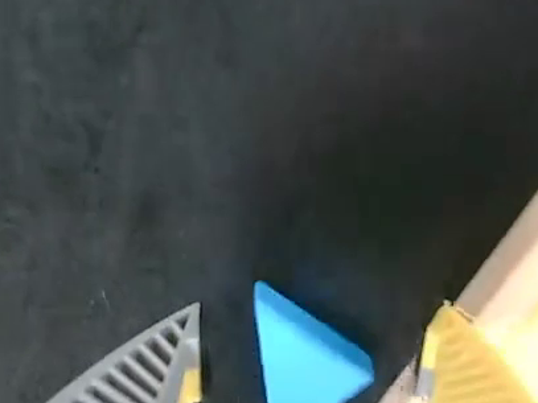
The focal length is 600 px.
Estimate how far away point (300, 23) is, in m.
0.099
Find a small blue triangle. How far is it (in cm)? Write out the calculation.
Position in the image: (315, 369)
Edge pixels: (262, 366), (362, 352)
Apparent span = √((362 - 262)² + (366 - 352)²) = 101 px
Physical span ≈ 2.2 cm
Depth = focal length × physical span / apparent span = 600 × 2.2 / 101 = 13.1 cm
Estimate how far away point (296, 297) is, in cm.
13.0
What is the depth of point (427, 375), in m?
0.110
